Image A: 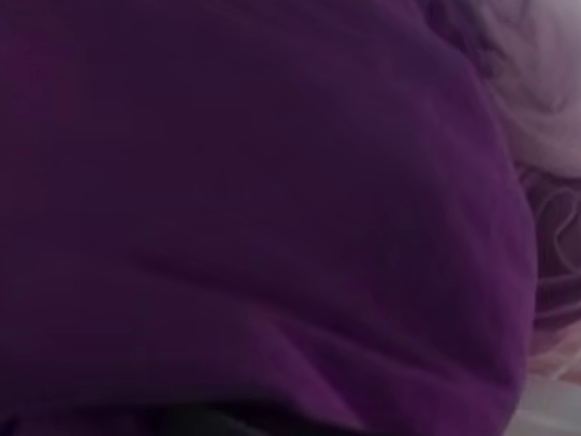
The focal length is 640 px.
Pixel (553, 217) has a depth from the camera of 28 centimetres.
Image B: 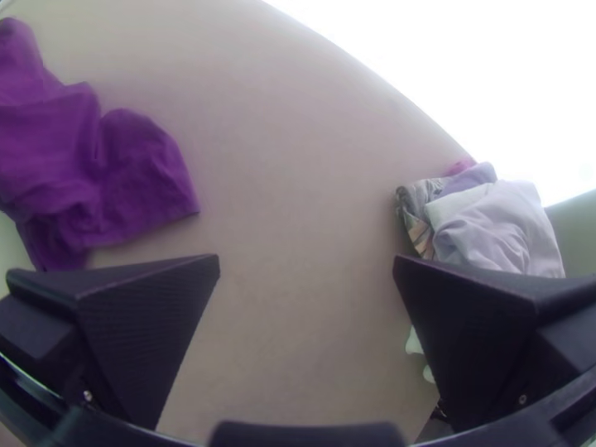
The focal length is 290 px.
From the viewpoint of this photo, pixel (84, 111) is 26 centimetres away.
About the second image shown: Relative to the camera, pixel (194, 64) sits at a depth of 34 centimetres.
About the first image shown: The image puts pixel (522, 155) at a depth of 29 centimetres.
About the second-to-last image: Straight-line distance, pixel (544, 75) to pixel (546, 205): 7 centimetres.
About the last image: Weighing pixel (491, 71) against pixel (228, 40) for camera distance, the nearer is pixel (228, 40).
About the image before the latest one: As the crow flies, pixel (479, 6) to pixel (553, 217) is 13 centimetres.
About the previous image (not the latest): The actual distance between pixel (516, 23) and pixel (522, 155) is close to 9 centimetres.
